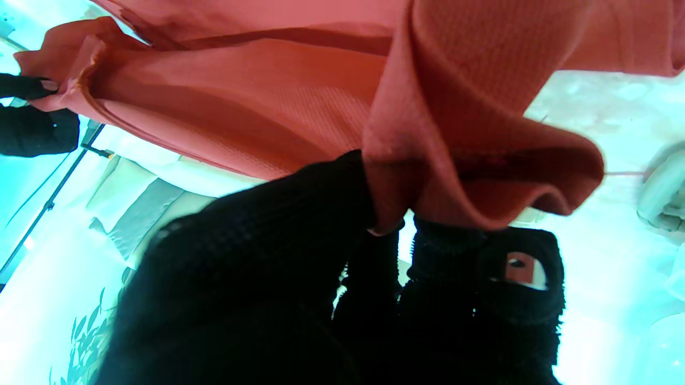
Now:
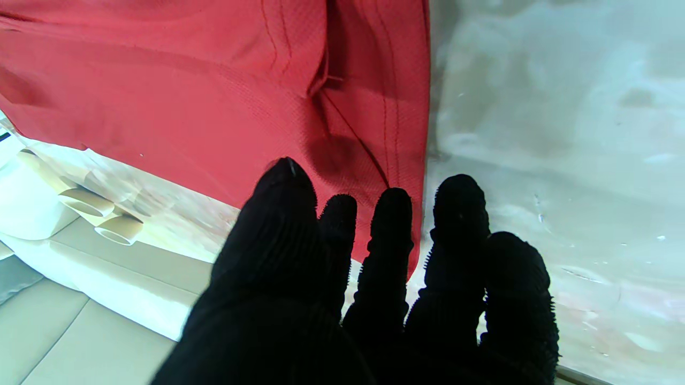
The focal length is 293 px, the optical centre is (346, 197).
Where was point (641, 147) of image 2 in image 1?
out of view
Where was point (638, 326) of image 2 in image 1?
out of view
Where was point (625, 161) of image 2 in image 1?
out of view
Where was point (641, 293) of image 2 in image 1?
out of view
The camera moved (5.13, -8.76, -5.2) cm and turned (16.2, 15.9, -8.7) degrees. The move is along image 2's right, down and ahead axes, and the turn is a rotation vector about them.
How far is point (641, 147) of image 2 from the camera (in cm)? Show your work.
In image 1: out of view, so can't triangulate
Depth by eye ≈ 9.6 cm
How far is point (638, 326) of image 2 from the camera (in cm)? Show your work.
In image 1: out of view, so can't triangulate
Depth by eye ≈ 15.9 cm
